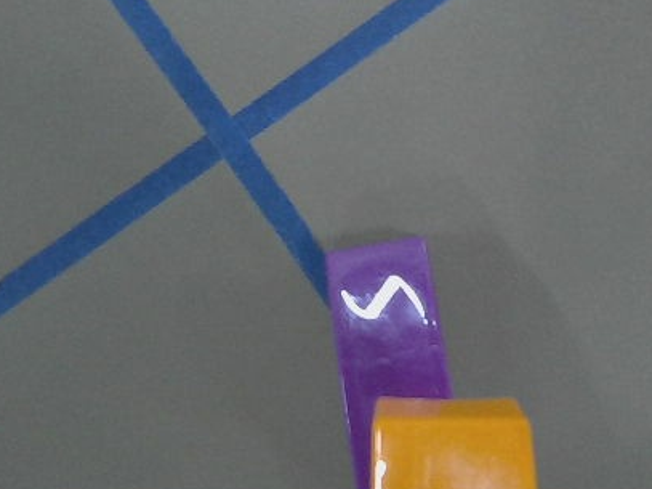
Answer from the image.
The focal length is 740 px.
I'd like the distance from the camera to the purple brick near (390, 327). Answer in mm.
Approx. 213 mm.
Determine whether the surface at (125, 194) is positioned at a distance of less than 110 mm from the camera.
No.
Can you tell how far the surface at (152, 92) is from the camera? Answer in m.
Approx. 0.247 m.
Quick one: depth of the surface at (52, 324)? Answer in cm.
Approx. 25.3 cm.
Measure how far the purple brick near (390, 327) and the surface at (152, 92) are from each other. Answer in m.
Approx. 0.111 m.
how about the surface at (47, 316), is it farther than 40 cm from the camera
No.
